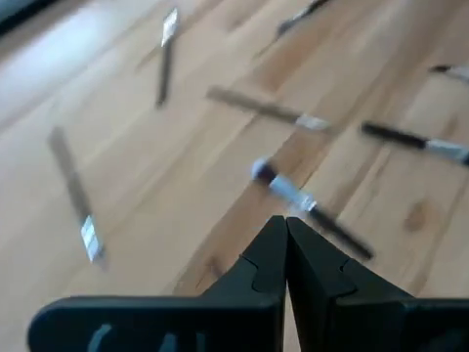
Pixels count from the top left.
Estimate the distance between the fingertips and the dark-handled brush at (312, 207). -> 20.6 centimeters
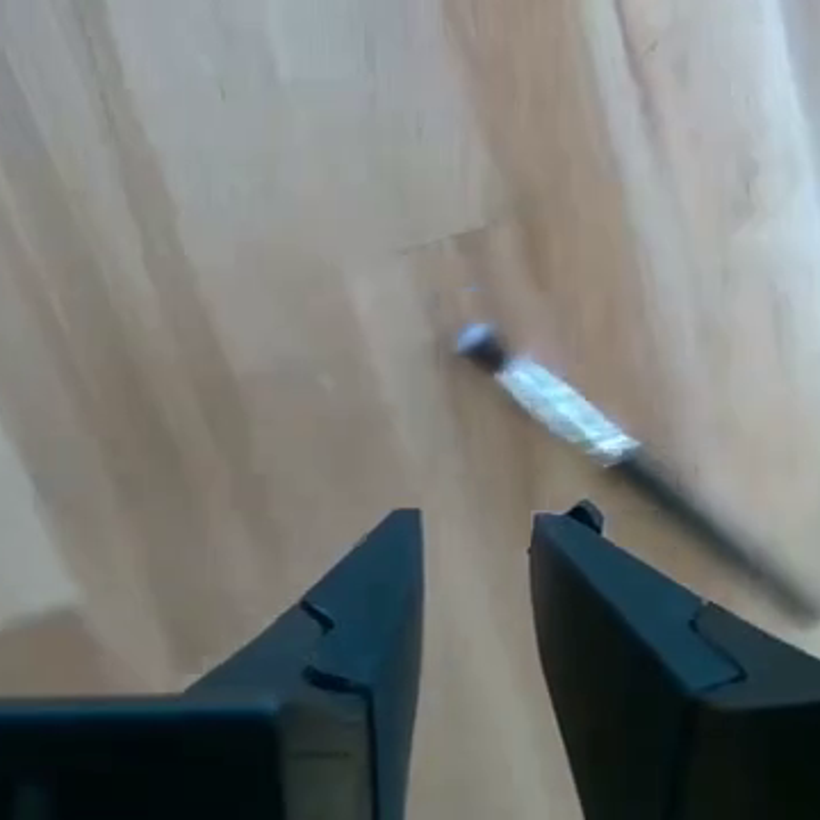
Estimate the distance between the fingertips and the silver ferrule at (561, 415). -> 9.4 centimeters
